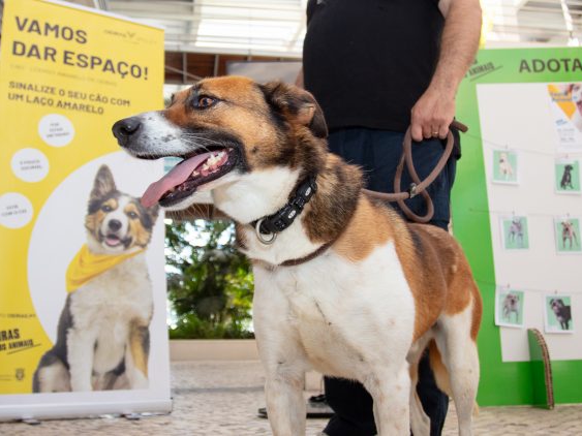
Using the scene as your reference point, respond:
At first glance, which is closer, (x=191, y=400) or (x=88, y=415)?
(x=88, y=415)

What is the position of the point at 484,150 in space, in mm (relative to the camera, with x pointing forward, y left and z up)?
(4644, -1402, 491)

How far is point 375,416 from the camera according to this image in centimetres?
186

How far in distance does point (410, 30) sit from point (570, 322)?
110 inches

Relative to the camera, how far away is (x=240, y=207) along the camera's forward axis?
1893mm

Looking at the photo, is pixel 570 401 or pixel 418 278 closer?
pixel 418 278

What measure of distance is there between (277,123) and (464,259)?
3.25ft

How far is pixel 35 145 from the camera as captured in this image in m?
4.07

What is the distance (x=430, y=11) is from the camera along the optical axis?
2577 mm

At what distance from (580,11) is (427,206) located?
20.8 ft

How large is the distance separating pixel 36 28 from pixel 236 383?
14.5 feet

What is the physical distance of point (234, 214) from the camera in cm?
191

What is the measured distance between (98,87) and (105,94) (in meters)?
0.06

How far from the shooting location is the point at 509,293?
4.44 m

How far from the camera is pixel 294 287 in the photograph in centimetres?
183

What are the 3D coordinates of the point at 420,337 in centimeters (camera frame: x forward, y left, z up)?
(209, -42, -39)

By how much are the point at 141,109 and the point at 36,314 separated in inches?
57.8

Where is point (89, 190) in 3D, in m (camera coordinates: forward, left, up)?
(4.19, 1.28, 0.17)

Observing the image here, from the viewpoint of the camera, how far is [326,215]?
6.22 ft

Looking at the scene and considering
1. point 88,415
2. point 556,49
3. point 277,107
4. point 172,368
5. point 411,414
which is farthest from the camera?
point 172,368

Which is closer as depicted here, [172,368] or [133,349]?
[133,349]

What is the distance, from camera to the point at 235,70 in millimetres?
7035

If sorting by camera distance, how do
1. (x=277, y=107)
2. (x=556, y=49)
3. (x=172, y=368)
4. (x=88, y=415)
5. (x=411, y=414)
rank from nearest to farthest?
(x=277, y=107) < (x=411, y=414) < (x=88, y=415) < (x=556, y=49) < (x=172, y=368)
